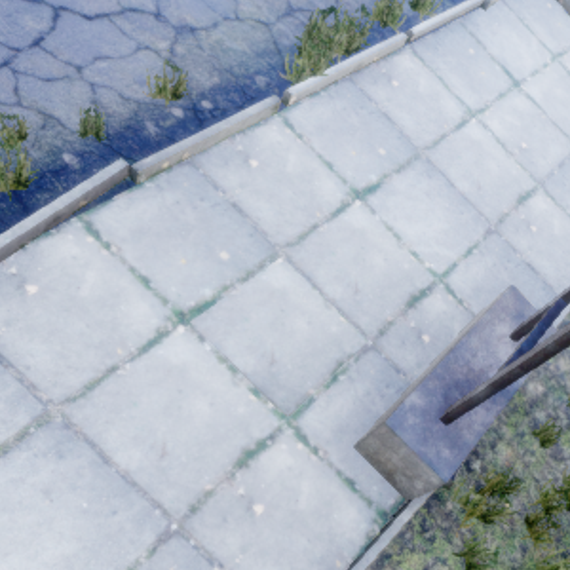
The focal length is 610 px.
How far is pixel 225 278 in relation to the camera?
4.74 m

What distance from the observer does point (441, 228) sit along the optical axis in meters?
5.64

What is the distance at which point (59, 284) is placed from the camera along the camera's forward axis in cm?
438

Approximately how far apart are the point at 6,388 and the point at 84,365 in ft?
1.44

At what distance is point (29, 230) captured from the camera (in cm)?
438

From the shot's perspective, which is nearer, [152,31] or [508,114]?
[152,31]

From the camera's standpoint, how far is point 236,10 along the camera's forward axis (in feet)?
20.4

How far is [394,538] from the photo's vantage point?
399 cm

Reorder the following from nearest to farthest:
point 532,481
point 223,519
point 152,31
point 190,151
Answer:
point 223,519, point 532,481, point 190,151, point 152,31

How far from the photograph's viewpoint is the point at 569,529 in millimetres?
4369

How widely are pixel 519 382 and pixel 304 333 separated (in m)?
1.66

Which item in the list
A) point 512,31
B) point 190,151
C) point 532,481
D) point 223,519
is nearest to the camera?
point 223,519

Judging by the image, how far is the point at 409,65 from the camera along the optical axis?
21.8 ft

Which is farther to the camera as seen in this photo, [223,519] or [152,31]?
[152,31]

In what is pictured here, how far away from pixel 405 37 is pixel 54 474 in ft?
17.3

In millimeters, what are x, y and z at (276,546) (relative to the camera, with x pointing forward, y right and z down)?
(3791, -58, 1695)

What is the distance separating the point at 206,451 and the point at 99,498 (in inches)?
26.6

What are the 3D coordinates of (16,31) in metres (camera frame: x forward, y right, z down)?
(5.35, -1.86, -1.76)

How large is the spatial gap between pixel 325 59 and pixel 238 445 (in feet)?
11.5

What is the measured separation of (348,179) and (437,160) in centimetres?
108

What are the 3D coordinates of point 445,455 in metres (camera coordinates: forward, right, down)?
(3.77, 1.05, 1.12)

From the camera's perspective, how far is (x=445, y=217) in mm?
5726
